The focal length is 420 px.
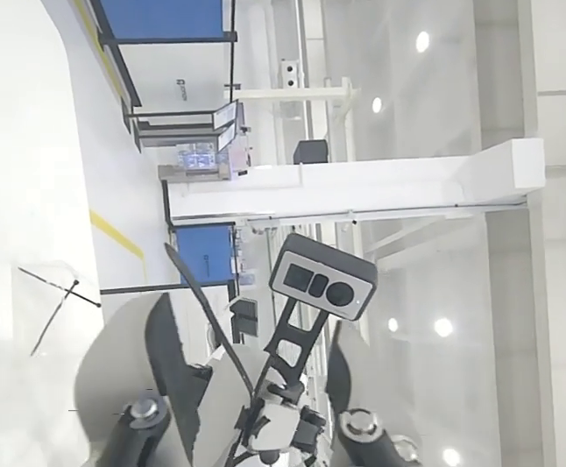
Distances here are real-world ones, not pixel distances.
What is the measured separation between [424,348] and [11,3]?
5048 mm

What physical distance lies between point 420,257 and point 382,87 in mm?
2316

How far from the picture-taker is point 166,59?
10.932 ft

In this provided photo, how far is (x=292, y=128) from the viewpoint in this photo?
5835mm

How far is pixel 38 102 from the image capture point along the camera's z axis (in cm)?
48.7

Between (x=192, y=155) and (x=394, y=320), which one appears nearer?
(x=192, y=155)

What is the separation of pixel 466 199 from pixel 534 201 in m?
0.572

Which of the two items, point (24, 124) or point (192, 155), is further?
point (192, 155)

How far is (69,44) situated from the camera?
2.452 meters

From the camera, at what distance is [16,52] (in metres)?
0.454

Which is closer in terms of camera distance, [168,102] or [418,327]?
[168,102]

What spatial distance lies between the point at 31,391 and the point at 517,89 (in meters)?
5.091

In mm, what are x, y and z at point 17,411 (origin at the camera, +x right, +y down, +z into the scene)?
(-237, 155, 310)

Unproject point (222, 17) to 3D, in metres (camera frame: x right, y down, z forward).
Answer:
(-0.414, -1.397, 3.015)

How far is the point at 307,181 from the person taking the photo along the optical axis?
426.1 centimetres

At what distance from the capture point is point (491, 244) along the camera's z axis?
13.550 ft

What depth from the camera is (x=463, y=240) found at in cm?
439.6
